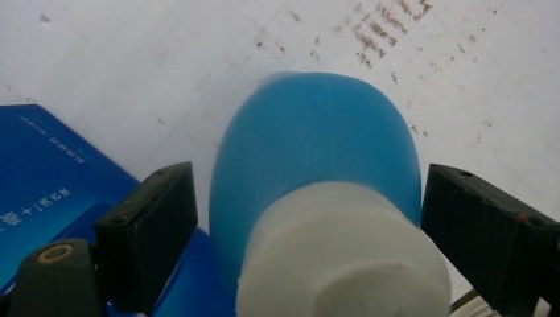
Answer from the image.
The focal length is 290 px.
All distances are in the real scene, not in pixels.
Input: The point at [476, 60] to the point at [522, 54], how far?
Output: 3.5 cm
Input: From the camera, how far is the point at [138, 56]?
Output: 20.8 cm
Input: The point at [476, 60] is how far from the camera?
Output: 21.6 cm
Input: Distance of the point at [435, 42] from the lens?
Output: 21.2 cm
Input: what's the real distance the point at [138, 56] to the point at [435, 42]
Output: 22.1 cm
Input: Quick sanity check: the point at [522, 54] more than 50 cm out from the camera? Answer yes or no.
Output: no
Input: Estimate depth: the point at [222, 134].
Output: 22.5 cm
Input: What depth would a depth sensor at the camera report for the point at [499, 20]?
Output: 20.9 cm
